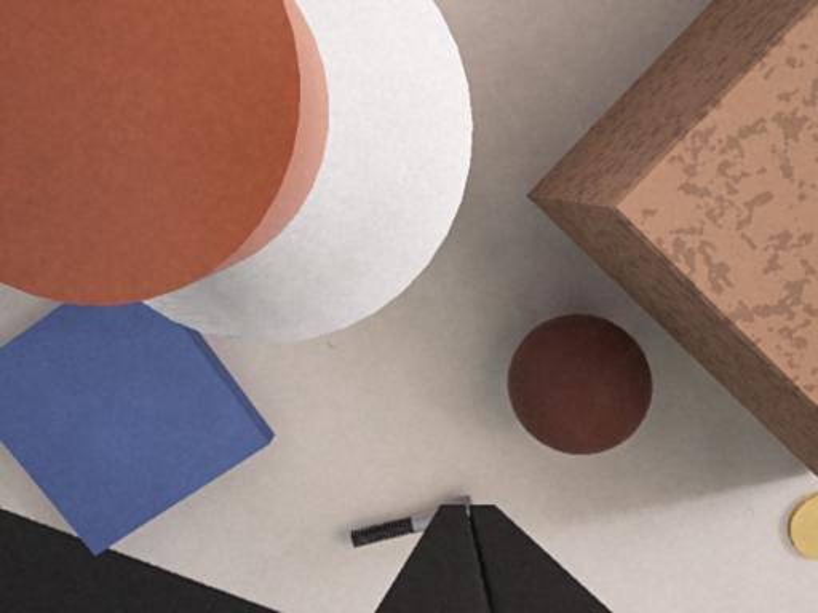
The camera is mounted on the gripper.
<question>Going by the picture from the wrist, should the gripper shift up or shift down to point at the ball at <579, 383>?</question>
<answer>up</answer>
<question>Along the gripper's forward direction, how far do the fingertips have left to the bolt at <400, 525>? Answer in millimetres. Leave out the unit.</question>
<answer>70</answer>
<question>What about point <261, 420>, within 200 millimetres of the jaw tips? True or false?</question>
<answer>true</answer>
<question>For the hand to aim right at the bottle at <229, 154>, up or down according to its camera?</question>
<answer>up</answer>
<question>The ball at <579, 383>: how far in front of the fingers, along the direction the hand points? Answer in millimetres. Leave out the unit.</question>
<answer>35</answer>
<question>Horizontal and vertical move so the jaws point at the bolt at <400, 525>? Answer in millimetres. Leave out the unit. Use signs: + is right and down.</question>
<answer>-16, +40</answer>
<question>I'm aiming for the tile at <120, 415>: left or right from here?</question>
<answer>left</answer>
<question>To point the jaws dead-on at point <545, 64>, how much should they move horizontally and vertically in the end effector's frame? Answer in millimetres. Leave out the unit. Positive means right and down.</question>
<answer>+26, -103</answer>
